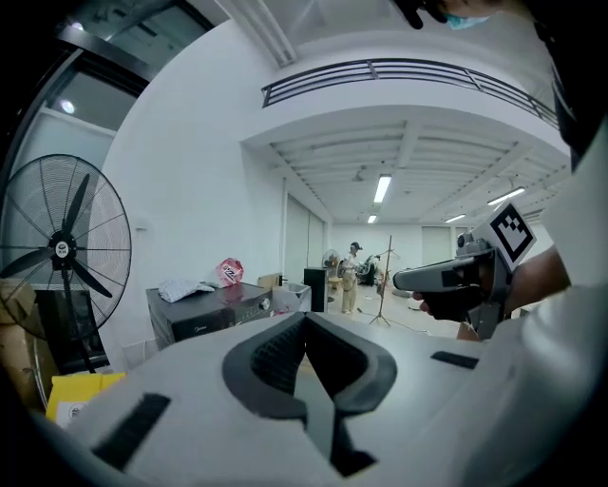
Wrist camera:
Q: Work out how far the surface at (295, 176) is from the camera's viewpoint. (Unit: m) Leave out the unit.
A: 2.79
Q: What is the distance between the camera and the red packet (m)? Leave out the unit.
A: 0.90
